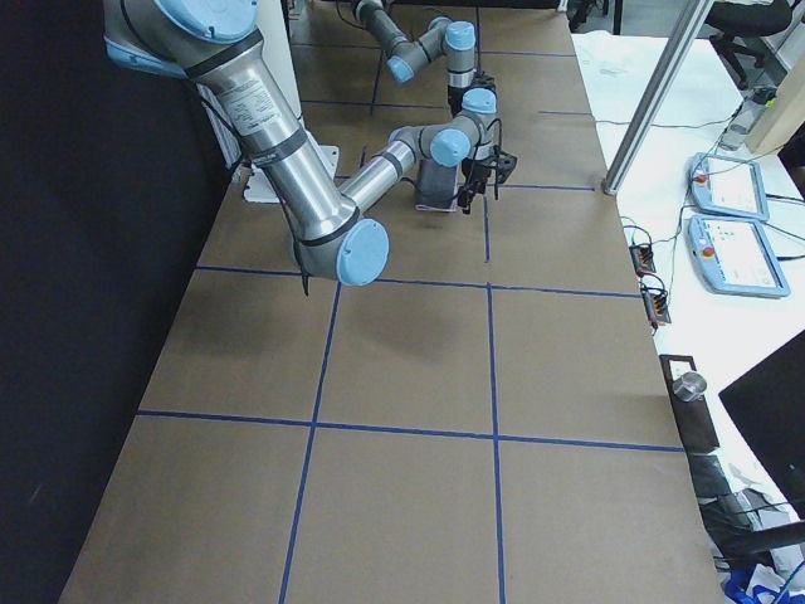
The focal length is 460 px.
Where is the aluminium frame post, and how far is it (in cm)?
(660, 89), 114.5 cm
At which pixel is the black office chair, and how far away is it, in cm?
(732, 27), 307.2 cm
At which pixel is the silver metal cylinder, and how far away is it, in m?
(691, 385), 1.086 m
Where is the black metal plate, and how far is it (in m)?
(697, 429), 1.053 m
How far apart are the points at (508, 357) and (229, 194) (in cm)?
96.9
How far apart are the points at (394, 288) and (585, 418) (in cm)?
55.5
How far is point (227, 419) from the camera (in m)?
1.026
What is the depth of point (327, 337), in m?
1.148
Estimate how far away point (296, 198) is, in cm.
73.0
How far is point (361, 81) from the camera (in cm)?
179.6
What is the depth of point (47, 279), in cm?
84.4
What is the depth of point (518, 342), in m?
1.140
